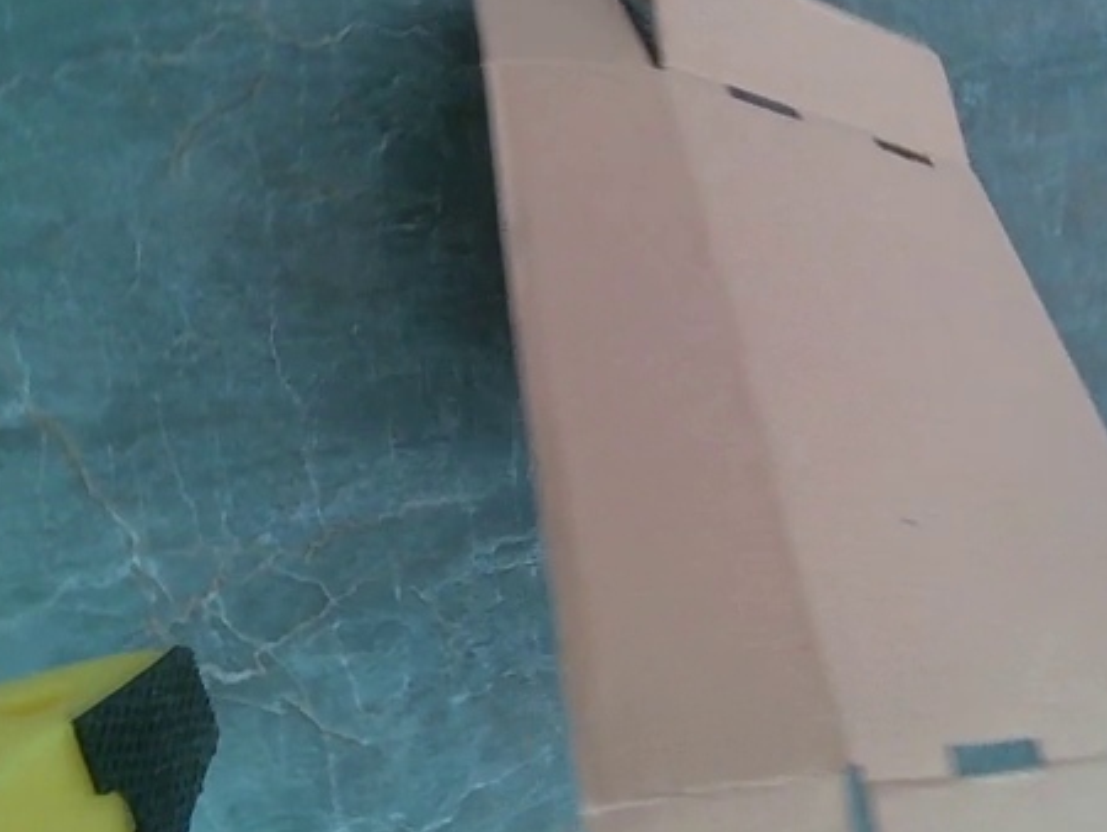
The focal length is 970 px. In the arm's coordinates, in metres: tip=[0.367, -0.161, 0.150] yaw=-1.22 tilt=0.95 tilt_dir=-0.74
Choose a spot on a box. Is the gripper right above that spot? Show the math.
Box: at (852, 535)
Where the gripper would land: (113, 506)
Error right in the image ~ 0.081 m
Error up in the image ~ -0.005 m
Image right, in the arm's axes = (cos(yaw), sin(yaw)) = (cos(-1.22), sin(-1.22)) = (0.344, -0.939)
Image up, in the arm's axes = (-sin(yaw), cos(yaw)) = (0.939, 0.344)
Move = error right * image right + error up * image up = 0.081 * (0.344, -0.939) + (-0.005) * (0.939, 0.344) = (0.023, -0.078) m
New position = tip + move = (0.367, -0.161) + (0.023, -0.078) = (0.390, -0.239) m
Length of the move = sqrt(0.023**2 + (-0.078)**2) = 0.081 m
Lined up (within 0.02 m)? 0.081 >= 0.02, so no
